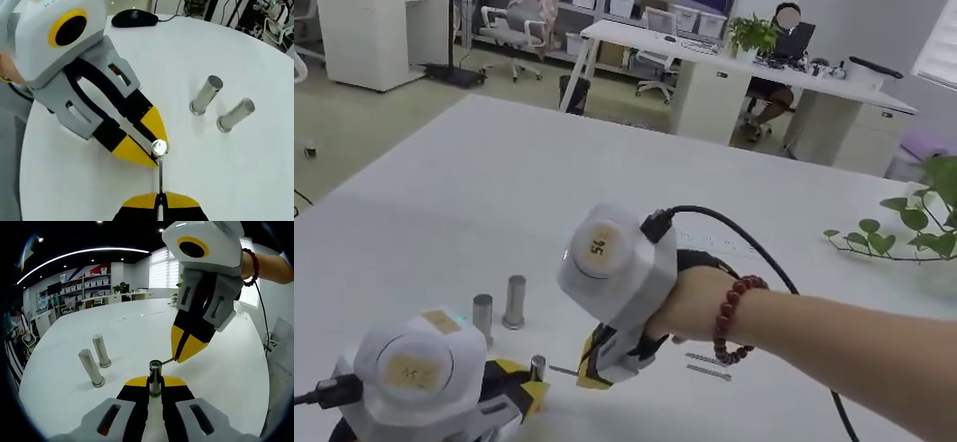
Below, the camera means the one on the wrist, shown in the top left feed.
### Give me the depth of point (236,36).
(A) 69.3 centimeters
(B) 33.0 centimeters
B

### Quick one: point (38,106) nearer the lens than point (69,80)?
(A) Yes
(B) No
B

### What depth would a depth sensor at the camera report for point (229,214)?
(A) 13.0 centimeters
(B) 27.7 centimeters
A

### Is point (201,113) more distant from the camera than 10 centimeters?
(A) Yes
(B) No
A

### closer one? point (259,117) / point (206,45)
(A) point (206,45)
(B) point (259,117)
B

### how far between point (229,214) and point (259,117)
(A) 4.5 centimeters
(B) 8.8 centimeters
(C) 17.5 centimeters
C

